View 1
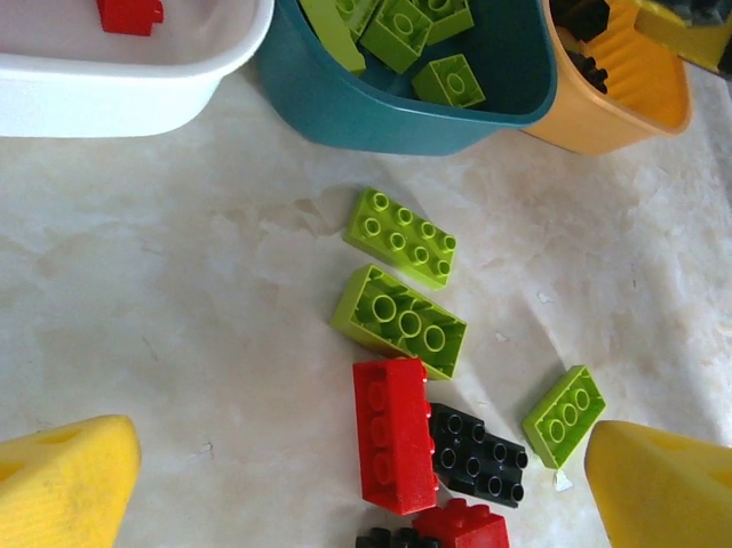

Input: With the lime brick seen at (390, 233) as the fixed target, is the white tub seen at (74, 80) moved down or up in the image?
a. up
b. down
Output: b
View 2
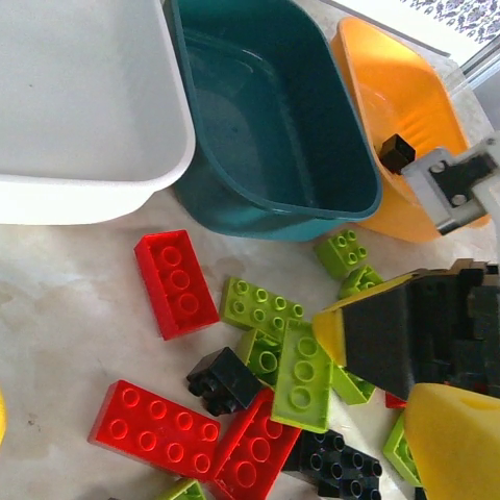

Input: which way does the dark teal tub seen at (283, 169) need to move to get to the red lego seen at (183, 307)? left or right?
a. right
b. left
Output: b
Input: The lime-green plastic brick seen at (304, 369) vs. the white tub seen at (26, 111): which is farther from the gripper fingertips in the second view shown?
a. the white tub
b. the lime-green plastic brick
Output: a
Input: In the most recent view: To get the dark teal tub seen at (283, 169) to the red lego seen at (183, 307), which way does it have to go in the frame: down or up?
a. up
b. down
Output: b
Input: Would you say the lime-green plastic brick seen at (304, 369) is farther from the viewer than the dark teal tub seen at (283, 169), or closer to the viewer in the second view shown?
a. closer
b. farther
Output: a
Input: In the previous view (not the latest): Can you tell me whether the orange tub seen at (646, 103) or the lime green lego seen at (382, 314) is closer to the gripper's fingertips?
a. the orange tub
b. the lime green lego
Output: b
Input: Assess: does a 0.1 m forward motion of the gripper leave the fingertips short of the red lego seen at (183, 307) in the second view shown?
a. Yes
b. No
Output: a
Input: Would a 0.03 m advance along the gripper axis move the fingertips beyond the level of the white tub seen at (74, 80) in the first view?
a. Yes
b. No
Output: b
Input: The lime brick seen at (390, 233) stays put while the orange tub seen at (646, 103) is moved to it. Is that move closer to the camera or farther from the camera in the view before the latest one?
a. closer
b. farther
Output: a
